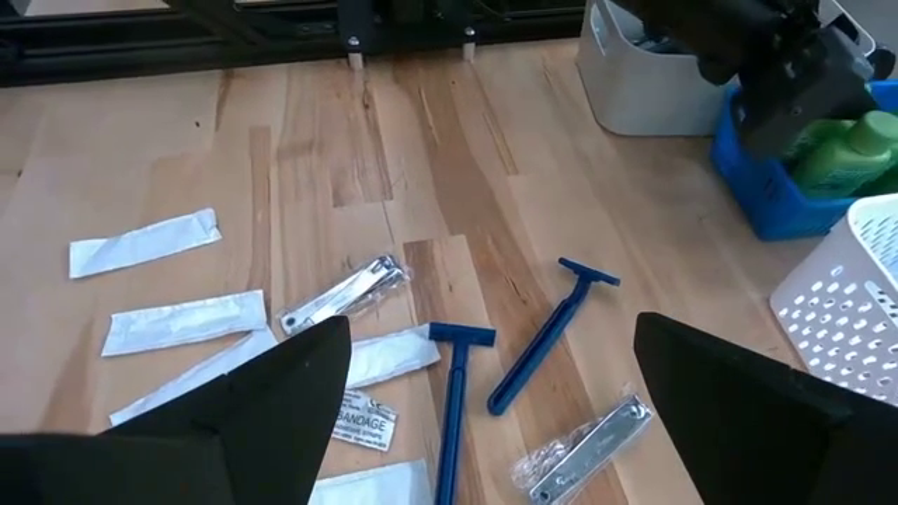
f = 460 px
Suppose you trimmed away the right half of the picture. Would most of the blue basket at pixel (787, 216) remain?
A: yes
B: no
B: no

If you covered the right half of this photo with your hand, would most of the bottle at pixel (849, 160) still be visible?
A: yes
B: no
B: no

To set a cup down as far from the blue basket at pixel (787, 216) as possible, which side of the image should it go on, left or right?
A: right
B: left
B: left

